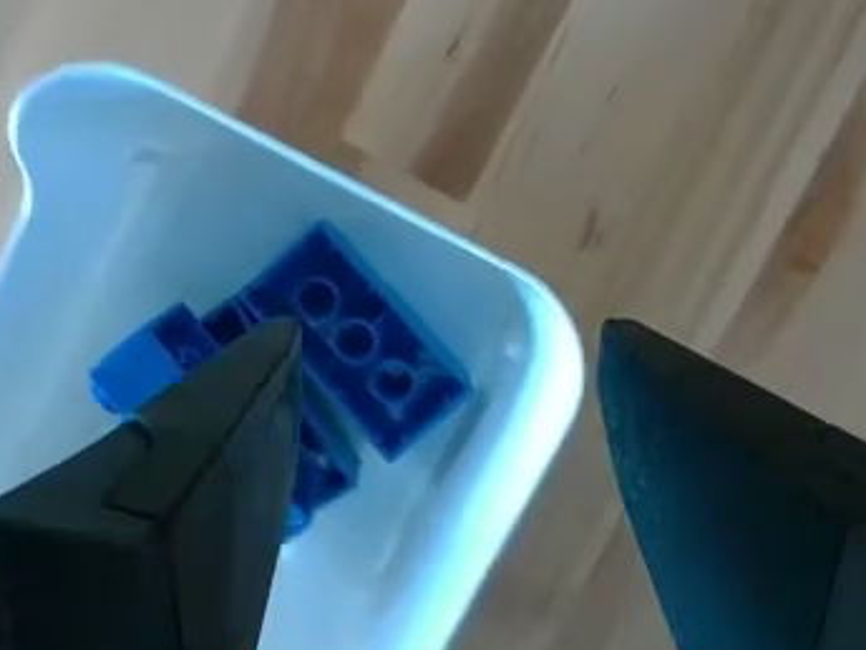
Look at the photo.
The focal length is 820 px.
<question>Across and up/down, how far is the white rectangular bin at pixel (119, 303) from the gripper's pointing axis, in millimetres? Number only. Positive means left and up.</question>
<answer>[96, -58]</answer>
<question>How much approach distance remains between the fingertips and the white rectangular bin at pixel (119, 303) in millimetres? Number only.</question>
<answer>137</answer>
